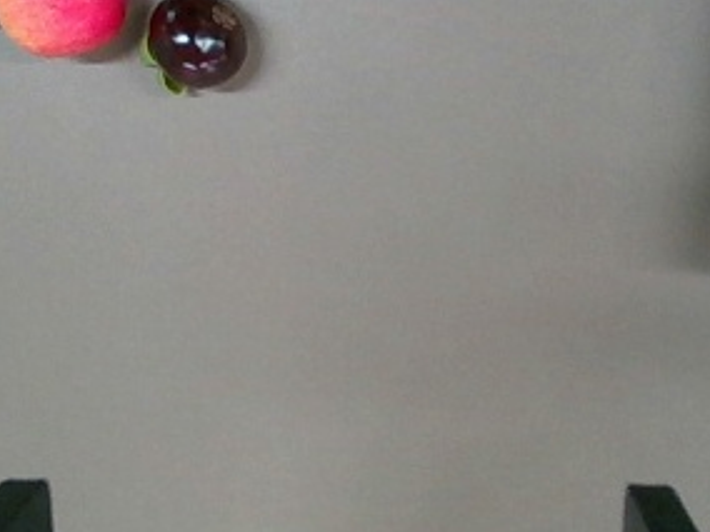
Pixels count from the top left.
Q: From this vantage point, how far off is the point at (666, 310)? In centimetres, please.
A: Around 63.4 centimetres.
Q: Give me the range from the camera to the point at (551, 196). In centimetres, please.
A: Roughly 62.4 centimetres from the viewpoint.
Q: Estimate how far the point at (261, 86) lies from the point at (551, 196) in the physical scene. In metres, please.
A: Roughly 0.201 metres in a straight line.
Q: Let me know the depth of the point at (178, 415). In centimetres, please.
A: 68.4 centimetres, roughly.
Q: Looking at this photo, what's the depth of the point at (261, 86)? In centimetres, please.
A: The point at (261, 86) sits about 62.5 centimetres away.
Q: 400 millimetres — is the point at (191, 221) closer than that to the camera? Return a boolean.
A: false
